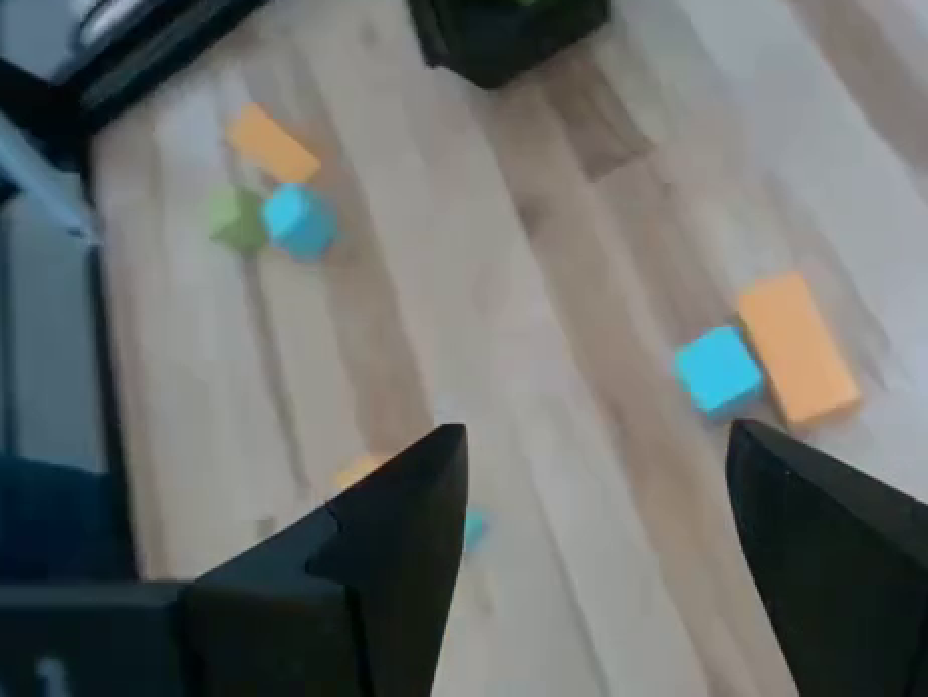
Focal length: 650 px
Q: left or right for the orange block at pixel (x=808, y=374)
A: right
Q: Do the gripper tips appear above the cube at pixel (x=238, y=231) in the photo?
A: no
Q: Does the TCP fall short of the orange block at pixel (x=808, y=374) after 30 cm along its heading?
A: no
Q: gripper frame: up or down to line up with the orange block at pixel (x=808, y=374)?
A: down
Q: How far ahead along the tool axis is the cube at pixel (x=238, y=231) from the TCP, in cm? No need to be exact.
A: ~33 cm
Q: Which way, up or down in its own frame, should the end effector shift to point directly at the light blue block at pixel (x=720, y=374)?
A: down
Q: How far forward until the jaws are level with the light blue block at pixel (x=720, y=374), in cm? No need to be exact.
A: ~16 cm
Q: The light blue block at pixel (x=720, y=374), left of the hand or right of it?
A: right
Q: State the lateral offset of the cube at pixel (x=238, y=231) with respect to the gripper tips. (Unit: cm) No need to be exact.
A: 21 cm to the left
